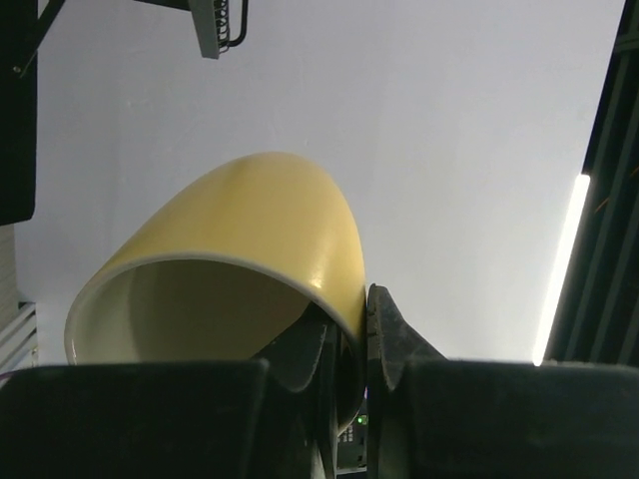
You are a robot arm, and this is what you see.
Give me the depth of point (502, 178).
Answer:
29.4 in
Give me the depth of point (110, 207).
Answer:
25.7 in
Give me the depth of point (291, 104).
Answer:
25.8 in
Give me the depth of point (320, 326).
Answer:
4.0 in
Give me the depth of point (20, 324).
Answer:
25.1 in
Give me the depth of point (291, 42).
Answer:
25.0 in
